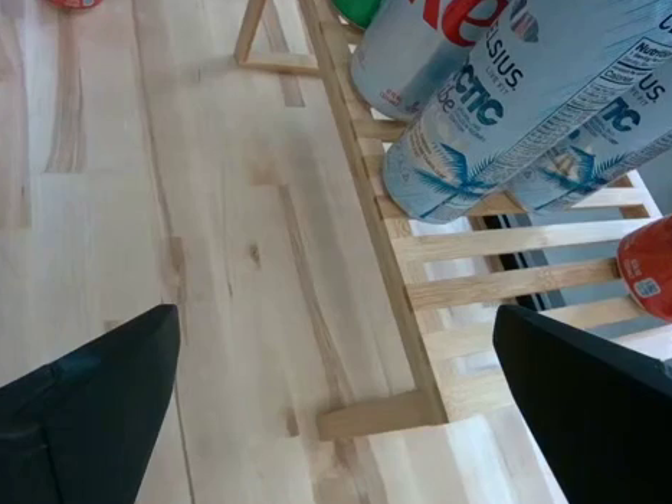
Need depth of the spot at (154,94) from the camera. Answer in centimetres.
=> 43cm.
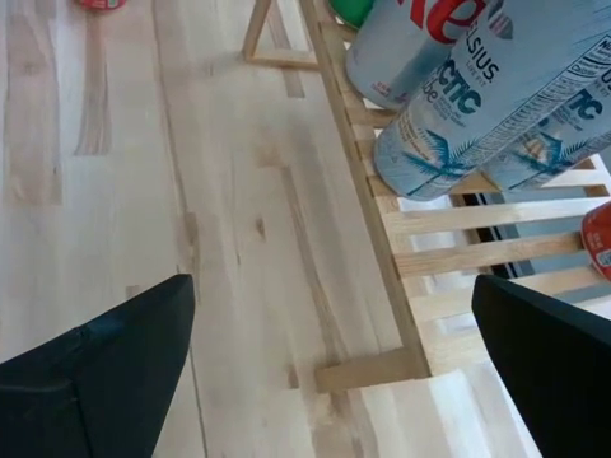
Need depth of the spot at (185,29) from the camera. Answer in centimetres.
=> 47cm.
